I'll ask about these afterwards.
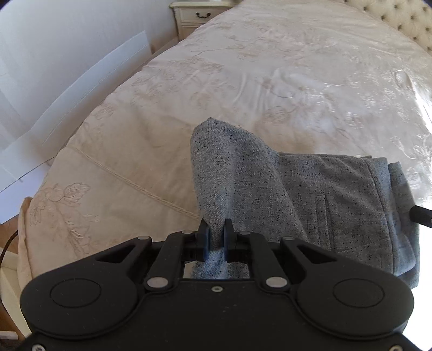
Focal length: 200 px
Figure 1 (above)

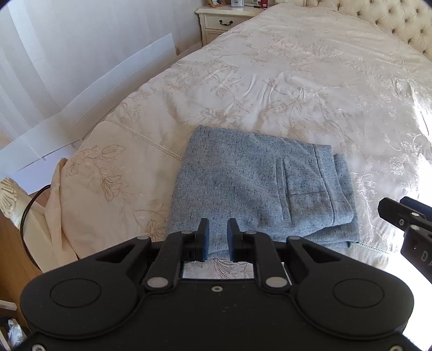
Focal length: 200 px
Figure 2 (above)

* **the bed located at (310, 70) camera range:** 55 cm
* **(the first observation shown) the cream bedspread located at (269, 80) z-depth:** 41 cm
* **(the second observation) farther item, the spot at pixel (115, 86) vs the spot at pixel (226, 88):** The spot at pixel (115, 86)
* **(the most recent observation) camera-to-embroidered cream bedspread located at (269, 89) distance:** 49 cm
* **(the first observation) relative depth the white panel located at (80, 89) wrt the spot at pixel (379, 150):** 47 cm
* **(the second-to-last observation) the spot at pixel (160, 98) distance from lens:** 38 cm
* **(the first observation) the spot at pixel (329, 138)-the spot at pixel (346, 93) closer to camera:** The spot at pixel (329, 138)
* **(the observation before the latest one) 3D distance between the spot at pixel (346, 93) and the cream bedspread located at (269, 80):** 21 cm
